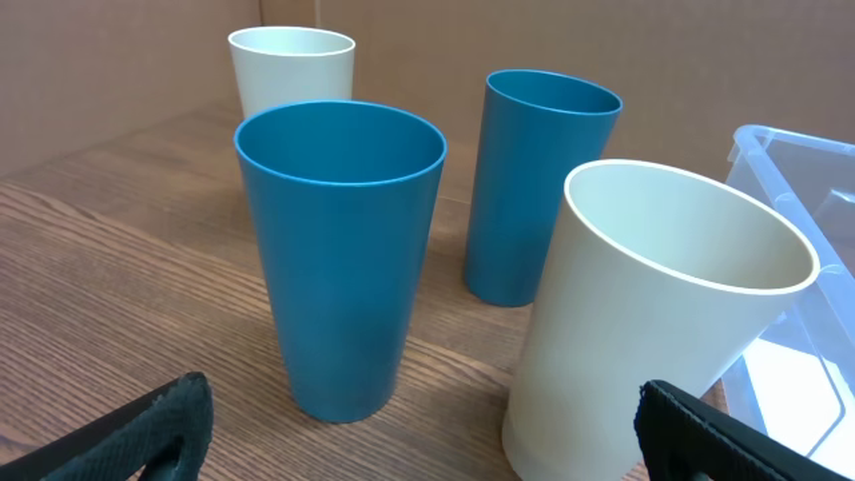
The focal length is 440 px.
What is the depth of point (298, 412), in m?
0.260
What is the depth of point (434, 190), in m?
0.186
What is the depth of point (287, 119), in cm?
21.5
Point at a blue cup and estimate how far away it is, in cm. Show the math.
Location: (342, 158)
Edges: (331, 100), (394, 386)
Apparent size = sqrt((394 - 331)^2 + (386 - 100)^2) = 293 px
Actual size ≈ 16.6 cm
Distance from the camera = focal length * actual size / apparent size = 440 * 16.6 / 293 = 24.9 cm
